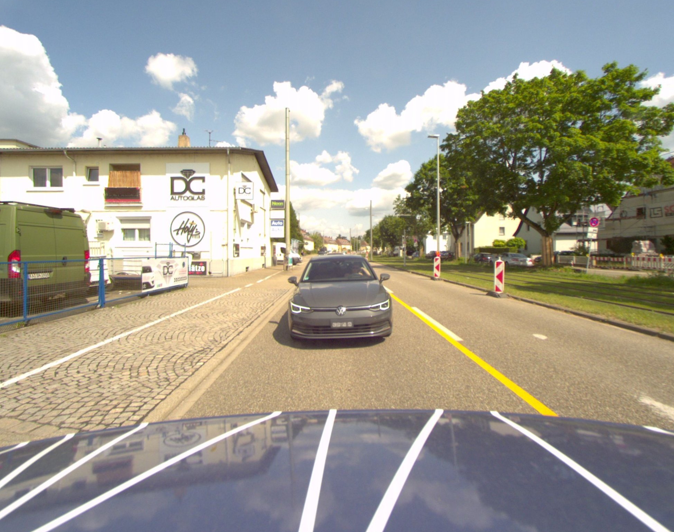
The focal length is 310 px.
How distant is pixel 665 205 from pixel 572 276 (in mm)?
17807

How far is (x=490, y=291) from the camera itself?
12180 millimetres

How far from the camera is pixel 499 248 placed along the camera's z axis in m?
44.7

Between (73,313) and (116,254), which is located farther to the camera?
(116,254)

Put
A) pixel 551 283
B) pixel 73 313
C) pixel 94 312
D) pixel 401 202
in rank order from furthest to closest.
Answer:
pixel 401 202 > pixel 551 283 > pixel 94 312 > pixel 73 313

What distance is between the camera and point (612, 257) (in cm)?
3120

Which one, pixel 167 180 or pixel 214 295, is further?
pixel 167 180

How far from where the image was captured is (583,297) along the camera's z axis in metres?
11.1

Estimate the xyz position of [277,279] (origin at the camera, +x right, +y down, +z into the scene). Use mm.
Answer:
(-3458, 751, 18076)

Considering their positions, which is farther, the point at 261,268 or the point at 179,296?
the point at 261,268

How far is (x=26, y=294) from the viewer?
603 centimetres

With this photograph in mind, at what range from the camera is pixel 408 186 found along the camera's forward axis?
41.4 meters

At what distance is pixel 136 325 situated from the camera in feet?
22.5

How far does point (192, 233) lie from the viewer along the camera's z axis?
697 inches

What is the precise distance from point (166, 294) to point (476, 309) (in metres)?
10.5

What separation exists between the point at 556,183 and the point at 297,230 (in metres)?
57.2

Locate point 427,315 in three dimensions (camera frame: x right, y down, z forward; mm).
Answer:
(2187, 1197, 7702)

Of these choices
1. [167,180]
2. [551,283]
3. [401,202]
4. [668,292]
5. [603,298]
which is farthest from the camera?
[401,202]

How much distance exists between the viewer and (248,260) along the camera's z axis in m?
20.9

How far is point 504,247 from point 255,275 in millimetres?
36938

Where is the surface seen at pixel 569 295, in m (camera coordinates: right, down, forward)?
(8.49, 1.06, 11.64)

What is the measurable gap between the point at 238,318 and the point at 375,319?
4.09 meters

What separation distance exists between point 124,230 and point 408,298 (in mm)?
16672
